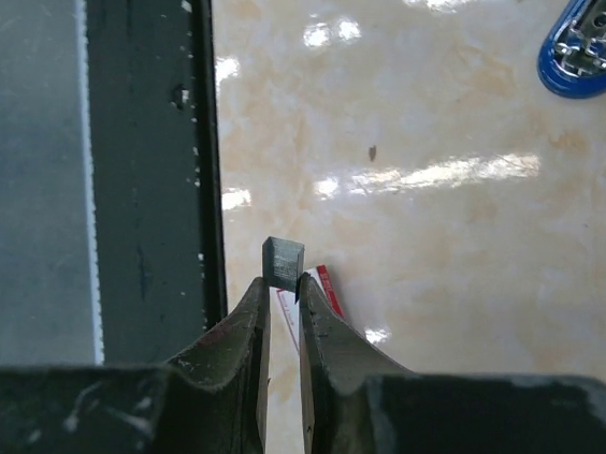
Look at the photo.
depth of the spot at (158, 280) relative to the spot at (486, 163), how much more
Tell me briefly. Just about 4.3 in.
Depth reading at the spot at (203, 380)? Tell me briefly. I'd say 2.6 in.
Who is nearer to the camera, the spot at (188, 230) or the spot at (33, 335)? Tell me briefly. The spot at (188, 230).
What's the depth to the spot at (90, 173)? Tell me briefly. The camera is 14.2 in from the spot at (90, 173).
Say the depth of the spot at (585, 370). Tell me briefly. The spot at (585, 370) sits about 7.7 in away.
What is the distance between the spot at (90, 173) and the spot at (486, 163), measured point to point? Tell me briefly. 12.3 in or so.
